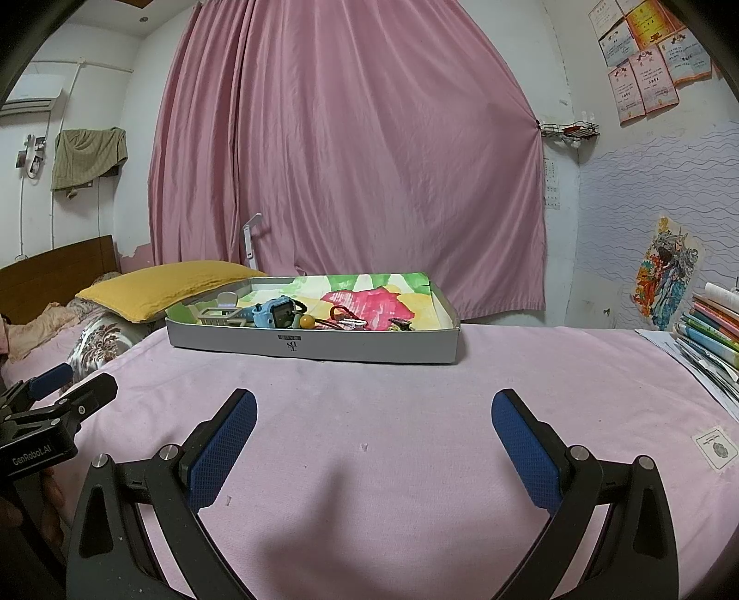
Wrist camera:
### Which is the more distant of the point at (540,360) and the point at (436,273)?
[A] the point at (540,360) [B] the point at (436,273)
B

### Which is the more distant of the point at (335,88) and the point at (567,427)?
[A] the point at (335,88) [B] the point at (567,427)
A

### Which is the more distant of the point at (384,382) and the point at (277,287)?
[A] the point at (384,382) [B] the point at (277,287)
B

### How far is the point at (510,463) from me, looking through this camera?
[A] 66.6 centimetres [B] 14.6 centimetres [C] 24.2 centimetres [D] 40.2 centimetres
B

